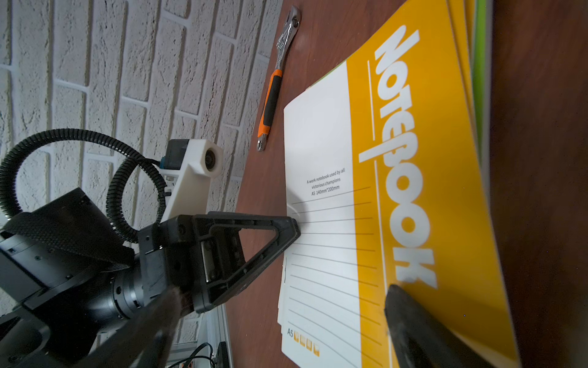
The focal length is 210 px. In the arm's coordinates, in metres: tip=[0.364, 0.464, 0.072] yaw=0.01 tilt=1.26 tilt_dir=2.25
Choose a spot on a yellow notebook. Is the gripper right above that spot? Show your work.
Yellow notebook: pixel (386, 198)
Going straight down, the gripper lands at: (371, 293)
Gap right in the image ≈ 0.021 m
Gap up in the image ≈ 0.048 m
Image right, in the arm's axes = (cos(yaw), sin(yaw)) = (cos(0.01), sin(0.01)) = (1.000, 0.010)
Image up, in the arm's axes = (-sin(yaw), cos(yaw)) = (-0.010, 1.000)
Move = gap right × image right + gap up × image up = 0.021 × (1.000, 0.010) + 0.048 × (-0.010, 1.000) = (0.021, 0.048) m
Goal = tip + move = (0.364, 0.464) + (0.021, 0.048) = (0.385, 0.512) m
Length of the move = √(0.021² + 0.048²) = 0.052 m
Lined up (within 0.02 m)? 0.052 ≥ 0.02, so no
